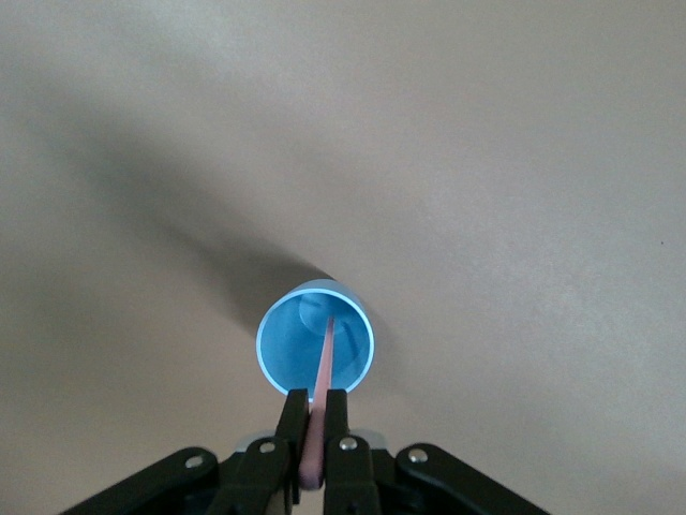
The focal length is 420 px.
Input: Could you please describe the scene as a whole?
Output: A black two-jawed gripper reaches in from the bottom of the picture, grasping a thin pink stick-like object that points into an open, light blue cup. The cup stands on a plain greyish-beige surface and casts a soft, dark shadow towards the upper left. The rest of the surface is almost entirely bare.
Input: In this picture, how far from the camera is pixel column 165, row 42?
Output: 353 mm
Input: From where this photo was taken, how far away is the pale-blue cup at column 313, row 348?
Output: 359 mm
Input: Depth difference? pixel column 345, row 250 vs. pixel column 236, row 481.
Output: 274 mm
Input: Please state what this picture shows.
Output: A black gripper holds a slender pink object whose tip extends over the opening of a light blue cup on a plain, pale surface.
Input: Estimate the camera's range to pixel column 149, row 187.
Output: 368 mm
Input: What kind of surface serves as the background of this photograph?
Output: It is a plain, smooth-looking surface of a greyish-beige colour.
